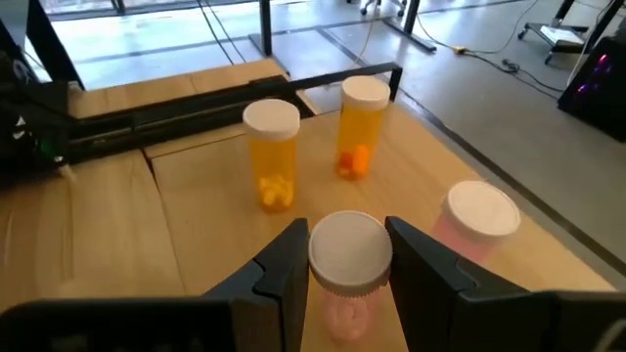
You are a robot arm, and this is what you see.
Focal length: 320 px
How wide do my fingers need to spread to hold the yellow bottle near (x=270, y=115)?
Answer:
2.3 cm
